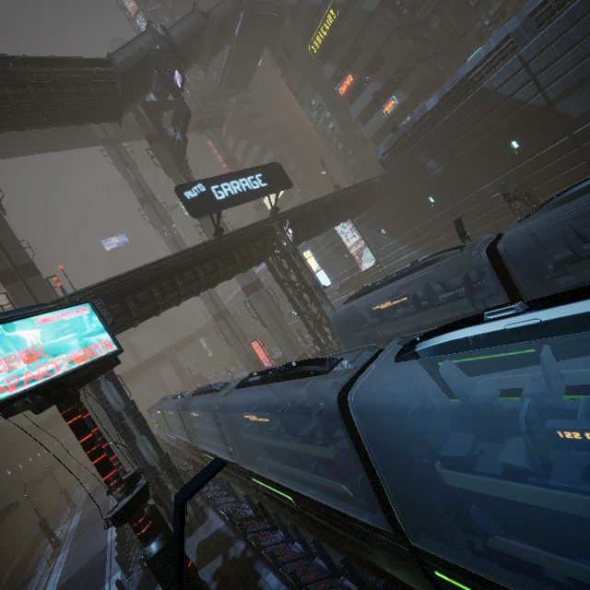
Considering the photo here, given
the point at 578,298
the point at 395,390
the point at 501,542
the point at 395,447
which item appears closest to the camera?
the point at 578,298

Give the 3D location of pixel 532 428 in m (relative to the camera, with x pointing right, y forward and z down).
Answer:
(2.77, 3.44, 1.55)

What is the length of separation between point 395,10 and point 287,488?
44442 millimetres

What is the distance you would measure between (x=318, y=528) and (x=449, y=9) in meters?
44.4

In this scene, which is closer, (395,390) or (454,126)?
(395,390)

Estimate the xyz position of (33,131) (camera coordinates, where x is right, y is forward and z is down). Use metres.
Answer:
(-32.36, 36.53, -20.26)

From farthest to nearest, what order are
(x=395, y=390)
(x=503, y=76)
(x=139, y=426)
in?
(x=503, y=76) > (x=139, y=426) > (x=395, y=390)

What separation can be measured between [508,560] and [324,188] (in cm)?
5659

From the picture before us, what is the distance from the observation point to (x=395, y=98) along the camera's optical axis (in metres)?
32.6

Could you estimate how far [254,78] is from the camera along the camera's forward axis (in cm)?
5553

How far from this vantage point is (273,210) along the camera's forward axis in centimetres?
1983

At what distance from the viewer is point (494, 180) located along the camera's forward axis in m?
22.1

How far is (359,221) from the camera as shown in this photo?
31.6 m

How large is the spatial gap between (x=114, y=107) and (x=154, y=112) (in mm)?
6183

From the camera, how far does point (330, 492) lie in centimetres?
855

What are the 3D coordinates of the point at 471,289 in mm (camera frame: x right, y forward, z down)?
(5952, 9945, -202)

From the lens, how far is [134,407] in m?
13.9

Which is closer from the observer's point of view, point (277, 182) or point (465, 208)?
point (277, 182)

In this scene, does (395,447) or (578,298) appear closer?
(578,298)

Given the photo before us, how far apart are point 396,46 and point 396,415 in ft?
128

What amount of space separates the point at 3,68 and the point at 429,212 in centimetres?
3289

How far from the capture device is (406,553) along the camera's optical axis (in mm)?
5453

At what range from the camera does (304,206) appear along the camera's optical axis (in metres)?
23.0
